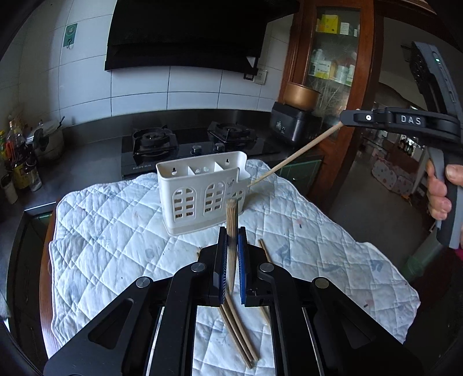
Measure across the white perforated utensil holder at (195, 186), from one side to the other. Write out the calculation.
Real span ≈ 15.5 cm
Edge pixels: (200, 156), (211, 225)
Span in pixels = √((211 - 200)² + (225 - 156)²) = 70 px
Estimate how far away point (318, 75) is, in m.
0.990
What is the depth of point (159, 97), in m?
0.853
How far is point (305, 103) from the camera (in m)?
0.890
